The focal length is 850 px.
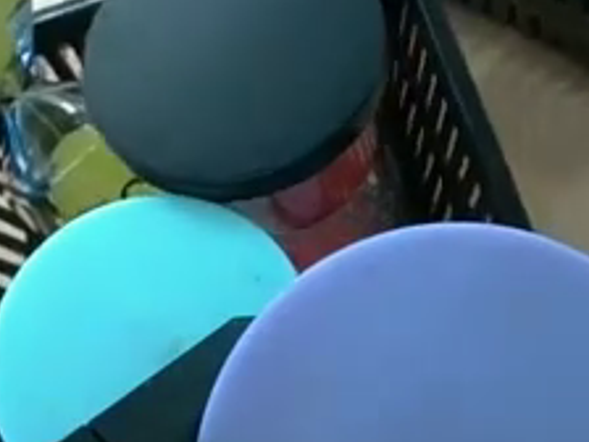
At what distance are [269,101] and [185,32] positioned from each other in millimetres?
17

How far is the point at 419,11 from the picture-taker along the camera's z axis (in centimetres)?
17.8

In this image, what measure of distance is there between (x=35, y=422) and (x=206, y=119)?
4.6 cm

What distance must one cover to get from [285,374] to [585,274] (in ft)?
0.08

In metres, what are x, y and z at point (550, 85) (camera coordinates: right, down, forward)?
(0.069, -0.036, 0.224)

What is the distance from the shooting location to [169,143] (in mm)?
120

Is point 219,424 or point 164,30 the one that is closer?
point 219,424

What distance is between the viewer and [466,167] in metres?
0.17

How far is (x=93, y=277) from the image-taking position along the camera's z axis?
0.379 ft

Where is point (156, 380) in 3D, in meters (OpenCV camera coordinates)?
(-0.014, 0.016, 0.087)

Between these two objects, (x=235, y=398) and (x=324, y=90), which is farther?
(x=324, y=90)

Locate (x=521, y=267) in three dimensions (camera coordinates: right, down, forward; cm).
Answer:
(1.9, 0.4, 6.8)

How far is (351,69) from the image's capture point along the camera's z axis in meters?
0.12

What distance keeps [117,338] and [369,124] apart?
47 millimetres

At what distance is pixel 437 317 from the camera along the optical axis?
0.225 feet

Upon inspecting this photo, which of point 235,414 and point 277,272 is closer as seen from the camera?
point 235,414

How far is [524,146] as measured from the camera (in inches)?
8.64

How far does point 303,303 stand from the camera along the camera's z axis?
0.235ft

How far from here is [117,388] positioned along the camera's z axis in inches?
4.33
